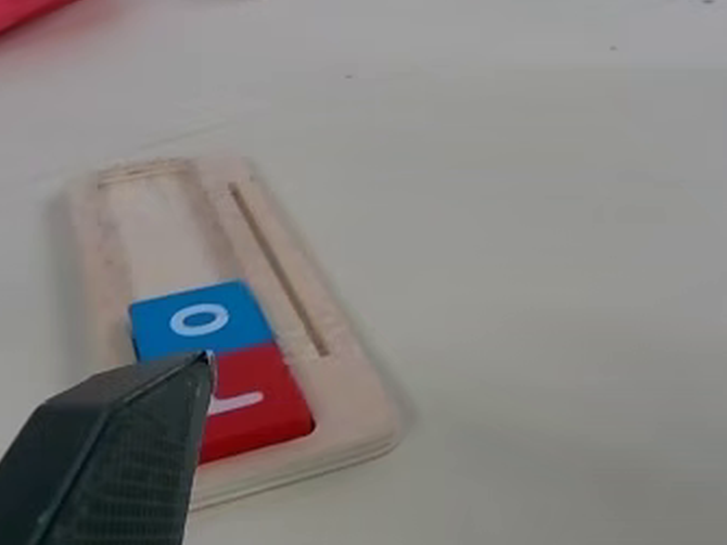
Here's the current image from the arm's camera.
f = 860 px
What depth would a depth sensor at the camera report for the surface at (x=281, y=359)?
20.4 centimeters
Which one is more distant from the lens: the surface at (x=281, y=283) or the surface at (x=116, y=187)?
the surface at (x=116, y=187)
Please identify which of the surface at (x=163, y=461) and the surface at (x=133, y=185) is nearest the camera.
the surface at (x=163, y=461)
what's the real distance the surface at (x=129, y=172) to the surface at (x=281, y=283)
9.4 centimeters
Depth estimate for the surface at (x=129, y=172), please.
30.9 centimeters
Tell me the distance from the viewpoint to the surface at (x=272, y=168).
31.5 centimeters
